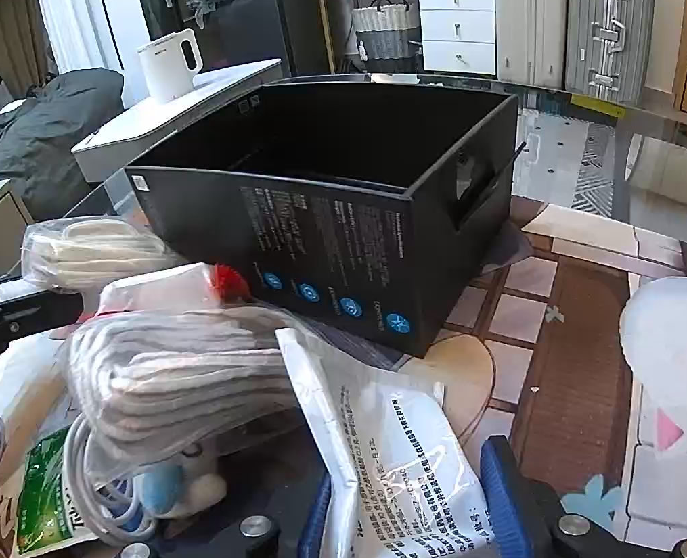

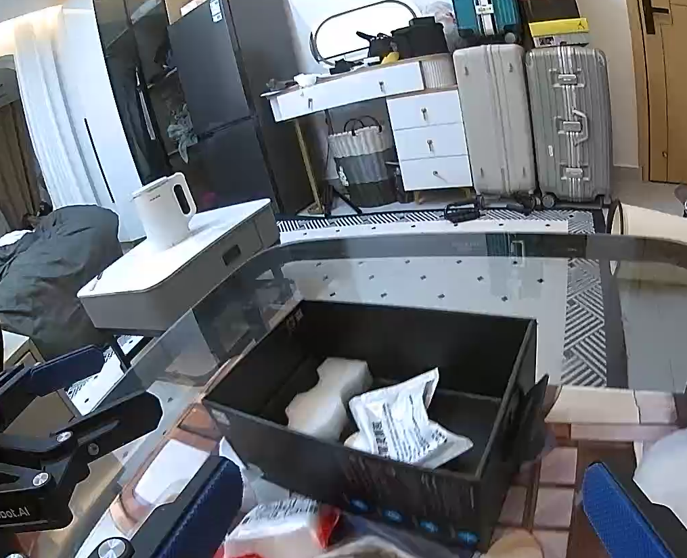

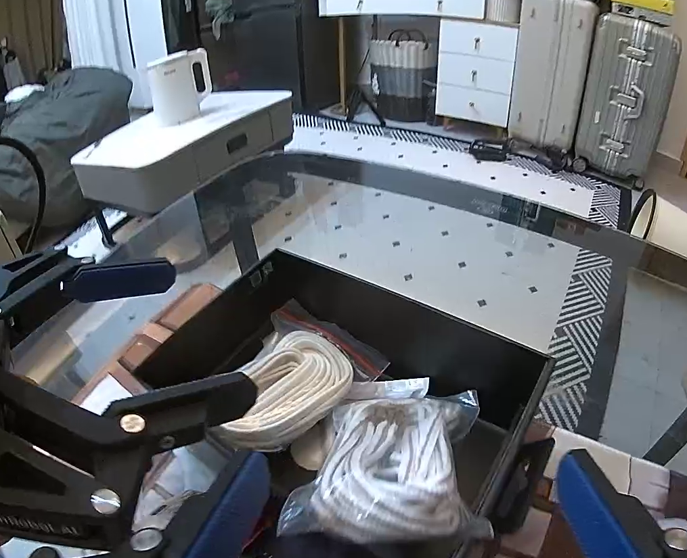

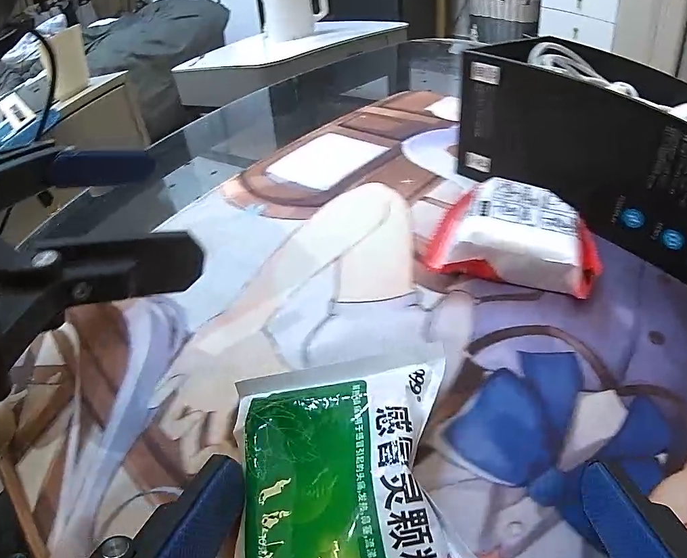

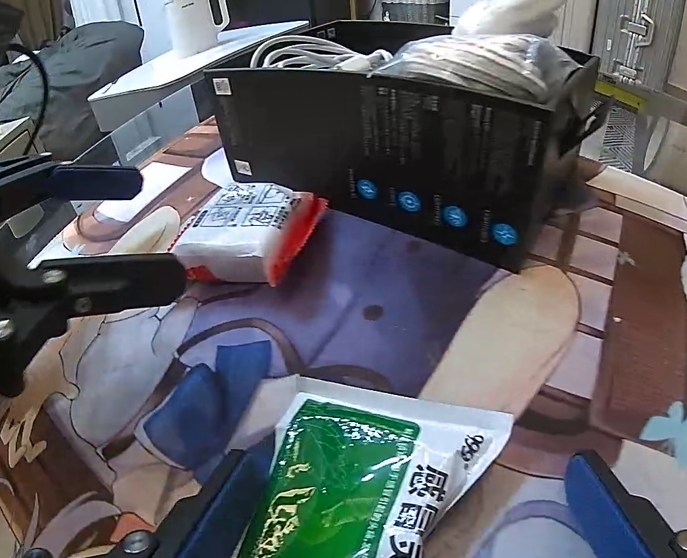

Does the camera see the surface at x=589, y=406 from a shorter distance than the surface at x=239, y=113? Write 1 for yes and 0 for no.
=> 1
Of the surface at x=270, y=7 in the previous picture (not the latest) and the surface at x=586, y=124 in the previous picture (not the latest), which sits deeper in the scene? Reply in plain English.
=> Between the surface at x=270, y=7 in the previous picture (not the latest) and the surface at x=586, y=124 in the previous picture (not the latest), the greater distance from the camera belongs to the surface at x=270, y=7 in the previous picture (not the latest).
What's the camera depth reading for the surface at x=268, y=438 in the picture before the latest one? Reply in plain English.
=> In camera coordinates, the surface at x=268, y=438 in the picture before the latest one has a depth of 4.5 inches.
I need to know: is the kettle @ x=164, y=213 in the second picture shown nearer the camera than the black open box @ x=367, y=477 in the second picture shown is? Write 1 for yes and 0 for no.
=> 0
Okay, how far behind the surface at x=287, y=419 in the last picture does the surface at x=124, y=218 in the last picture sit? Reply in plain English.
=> From the camera, the surface at x=124, y=218 in the last picture is more distant than the surface at x=287, y=419 in the last picture by 4.6 inches.
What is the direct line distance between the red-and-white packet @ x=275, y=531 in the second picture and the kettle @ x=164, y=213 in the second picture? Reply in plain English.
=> distance from the red-and-white packet @ x=275, y=531 in the second picture to the kettle @ x=164, y=213 in the second picture is roughly 50.9 inches
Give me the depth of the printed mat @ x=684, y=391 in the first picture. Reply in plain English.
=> From where the picture was taken, the printed mat @ x=684, y=391 in the first picture is about 4.8 inches away.
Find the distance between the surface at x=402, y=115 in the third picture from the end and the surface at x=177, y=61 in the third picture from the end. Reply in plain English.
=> From the surface at x=402, y=115 in the third picture from the end to the surface at x=177, y=61 in the third picture from the end it is 47.4 inches.
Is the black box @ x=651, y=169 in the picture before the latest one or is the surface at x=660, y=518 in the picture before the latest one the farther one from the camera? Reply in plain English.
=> Comparing the black box @ x=651, y=169 in the picture before the latest one with the surface at x=660, y=518 in the picture before the latest one, the object at greater depth is the black box @ x=651, y=169 in the picture before the latest one.
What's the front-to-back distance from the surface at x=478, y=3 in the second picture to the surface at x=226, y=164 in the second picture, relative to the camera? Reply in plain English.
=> The difference in camera distance, the surface at x=226, y=164 in the second picture minus the surface at x=478, y=3 in the second picture, is 38.4 inches.
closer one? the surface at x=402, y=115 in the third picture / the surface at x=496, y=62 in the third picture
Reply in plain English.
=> Between the surface at x=496, y=62 in the third picture and the surface at x=402, y=115 in the third picture, the nearer to the camera turns out to be the surface at x=496, y=62 in the third picture.
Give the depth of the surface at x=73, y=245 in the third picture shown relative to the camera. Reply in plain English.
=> Along the camera's viewing axis, the surface at x=73, y=245 in the third picture shown is 55.8 inches out.
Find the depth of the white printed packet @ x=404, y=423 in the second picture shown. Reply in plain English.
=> From the lens, the white printed packet @ x=404, y=423 in the second picture shown is about 10.4 inches away.
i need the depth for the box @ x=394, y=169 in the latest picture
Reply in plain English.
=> The distance from the camera to the box @ x=394, y=169 in the latest picture comes out to 6.6 inches.
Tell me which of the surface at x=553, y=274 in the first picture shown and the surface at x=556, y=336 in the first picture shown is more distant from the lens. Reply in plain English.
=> Of the surface at x=553, y=274 in the first picture shown and the surface at x=556, y=336 in the first picture shown, the one farther from the camera is the surface at x=553, y=274 in the first picture shown.
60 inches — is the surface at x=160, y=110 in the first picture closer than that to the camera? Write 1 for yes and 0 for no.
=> 1
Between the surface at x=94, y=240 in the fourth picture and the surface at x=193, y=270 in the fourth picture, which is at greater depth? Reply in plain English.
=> Of the pair the surface at x=94, y=240 in the fourth picture and the surface at x=193, y=270 in the fourth picture, the one farther out is the surface at x=193, y=270 in the fourth picture.
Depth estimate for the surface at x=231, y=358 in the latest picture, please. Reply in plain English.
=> Along the camera's viewing axis, the surface at x=231, y=358 in the latest picture is 6.0 inches out.
